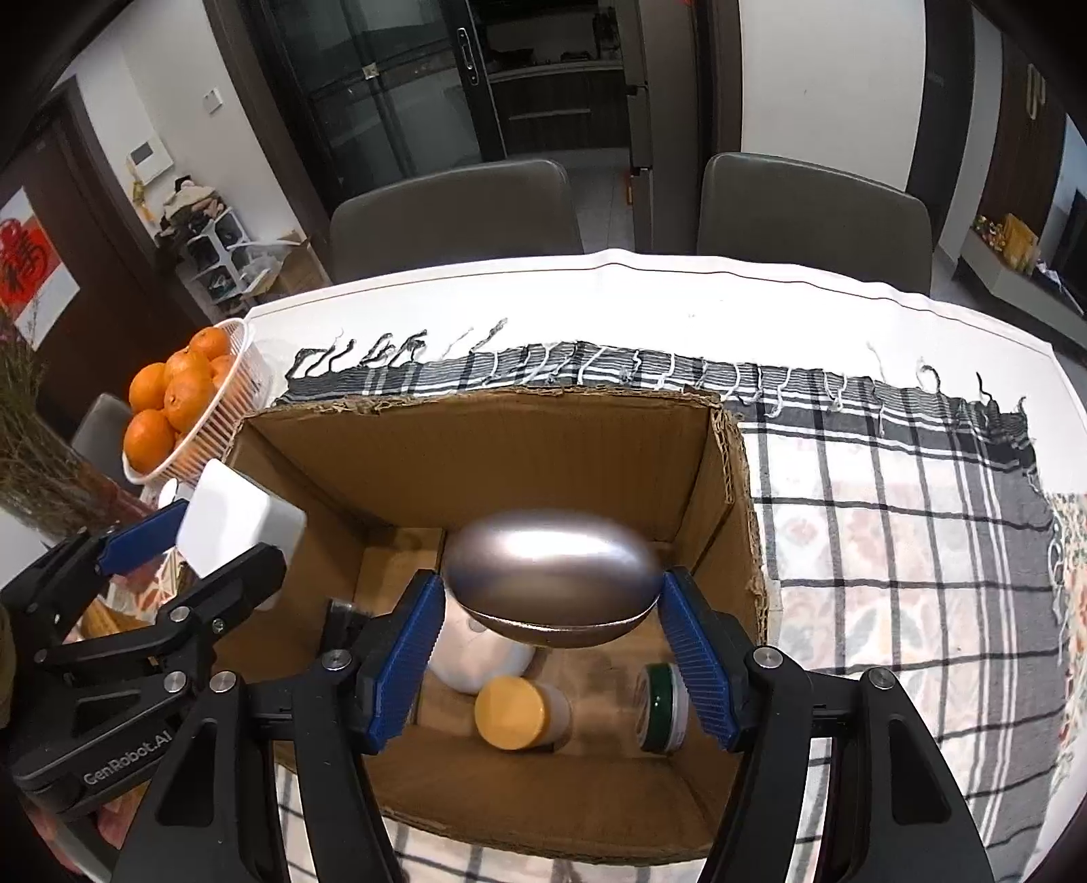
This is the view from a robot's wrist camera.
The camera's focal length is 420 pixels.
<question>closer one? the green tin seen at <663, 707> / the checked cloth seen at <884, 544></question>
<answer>green tin</answer>
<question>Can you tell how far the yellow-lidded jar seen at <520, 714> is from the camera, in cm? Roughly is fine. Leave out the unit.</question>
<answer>18</answer>
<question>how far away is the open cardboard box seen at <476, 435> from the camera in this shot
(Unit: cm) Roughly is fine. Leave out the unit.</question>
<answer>17</answer>
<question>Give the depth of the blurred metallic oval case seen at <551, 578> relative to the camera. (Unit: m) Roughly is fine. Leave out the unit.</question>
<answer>0.10</answer>
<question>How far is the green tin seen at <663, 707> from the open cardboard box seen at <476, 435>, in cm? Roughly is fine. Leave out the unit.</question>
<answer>15</answer>
